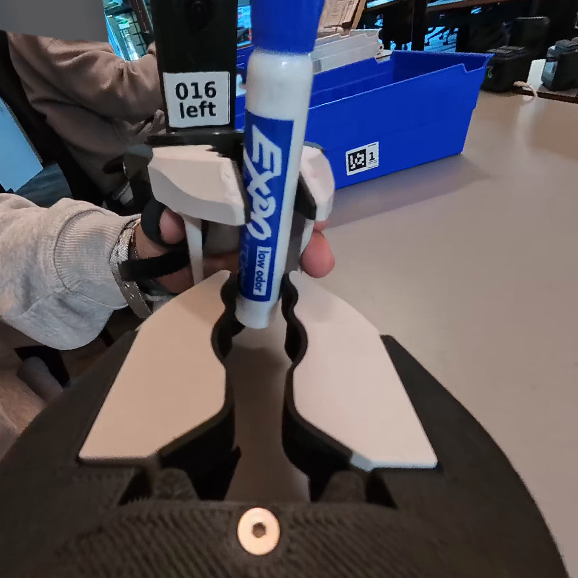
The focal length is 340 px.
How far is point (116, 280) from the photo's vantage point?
0.862 feet

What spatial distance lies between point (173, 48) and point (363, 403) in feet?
0.668

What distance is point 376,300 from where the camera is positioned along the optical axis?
27.4cm

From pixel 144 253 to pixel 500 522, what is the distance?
20.3 cm

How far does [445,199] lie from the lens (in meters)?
0.374

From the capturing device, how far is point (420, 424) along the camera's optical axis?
2.90 inches

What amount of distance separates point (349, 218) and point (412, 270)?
11.2 cm

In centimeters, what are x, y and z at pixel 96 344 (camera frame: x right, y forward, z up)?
(-25.9, 43.8, -7.4)

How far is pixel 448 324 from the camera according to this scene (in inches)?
9.57

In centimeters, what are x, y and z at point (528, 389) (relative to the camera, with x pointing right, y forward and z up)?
(13.0, 19.9, -5.5)

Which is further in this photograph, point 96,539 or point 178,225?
point 178,225

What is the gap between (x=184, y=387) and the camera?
0.076m

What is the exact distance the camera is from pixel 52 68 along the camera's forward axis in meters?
0.791

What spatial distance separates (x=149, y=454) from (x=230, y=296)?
67 millimetres

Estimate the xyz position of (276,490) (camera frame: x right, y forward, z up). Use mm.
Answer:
(-7, 175, -103)

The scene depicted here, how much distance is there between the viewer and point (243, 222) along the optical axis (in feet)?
0.320

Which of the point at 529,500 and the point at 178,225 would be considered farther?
the point at 178,225

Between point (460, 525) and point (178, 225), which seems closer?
point (460, 525)

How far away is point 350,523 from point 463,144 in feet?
1.612

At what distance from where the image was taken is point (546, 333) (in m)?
0.226

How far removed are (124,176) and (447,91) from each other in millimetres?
882
